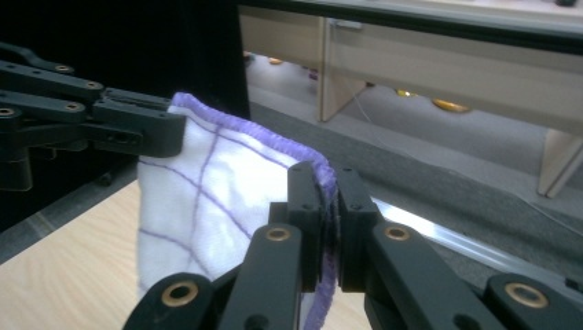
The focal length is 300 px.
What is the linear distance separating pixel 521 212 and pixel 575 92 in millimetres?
507

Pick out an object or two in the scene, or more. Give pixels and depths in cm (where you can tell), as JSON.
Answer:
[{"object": "towel", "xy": [206, 198]}, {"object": "table", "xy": [62, 274], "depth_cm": 44.2}]

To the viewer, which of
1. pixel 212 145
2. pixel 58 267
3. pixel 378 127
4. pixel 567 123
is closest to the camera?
pixel 212 145

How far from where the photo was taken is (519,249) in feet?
3.754

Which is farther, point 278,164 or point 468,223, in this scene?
point 468,223

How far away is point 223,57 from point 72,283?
1.176m

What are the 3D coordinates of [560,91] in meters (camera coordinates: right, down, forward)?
(1.018, -0.278, 1.122)

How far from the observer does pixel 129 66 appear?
1207 millimetres

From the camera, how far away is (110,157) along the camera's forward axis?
4.885ft

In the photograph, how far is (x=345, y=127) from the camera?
5.917ft

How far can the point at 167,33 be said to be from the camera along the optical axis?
1262 mm

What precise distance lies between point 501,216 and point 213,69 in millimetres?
1462

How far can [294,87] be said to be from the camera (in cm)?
222.6

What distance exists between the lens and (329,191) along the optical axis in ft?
0.297

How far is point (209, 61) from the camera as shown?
1437 millimetres

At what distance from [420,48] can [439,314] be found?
4.893 ft

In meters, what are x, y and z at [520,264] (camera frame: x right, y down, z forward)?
(0.835, 0.363, 1.078)

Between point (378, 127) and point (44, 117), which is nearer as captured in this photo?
point (44, 117)
